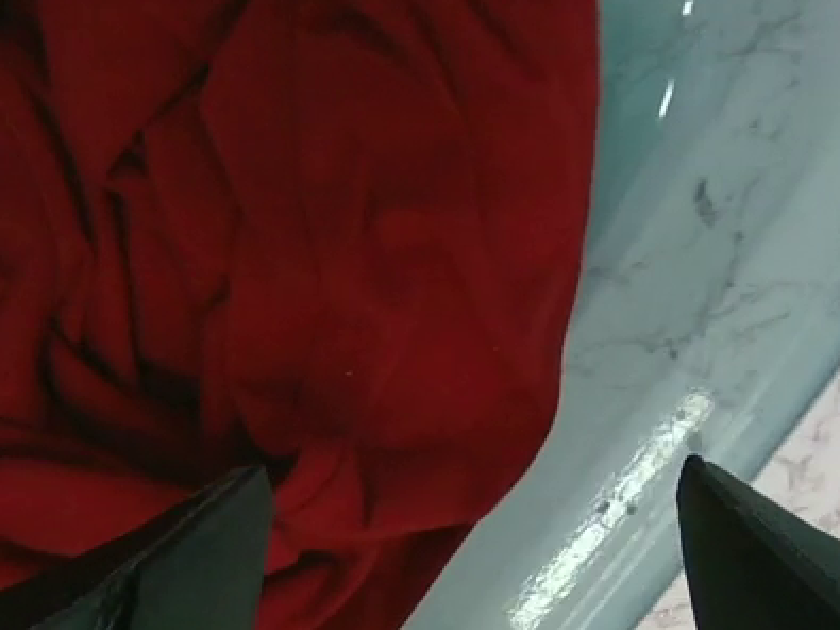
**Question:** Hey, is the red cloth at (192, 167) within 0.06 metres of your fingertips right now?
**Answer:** No

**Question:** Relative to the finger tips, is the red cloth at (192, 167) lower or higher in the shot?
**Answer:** Higher

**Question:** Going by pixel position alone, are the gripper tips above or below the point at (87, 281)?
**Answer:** Below

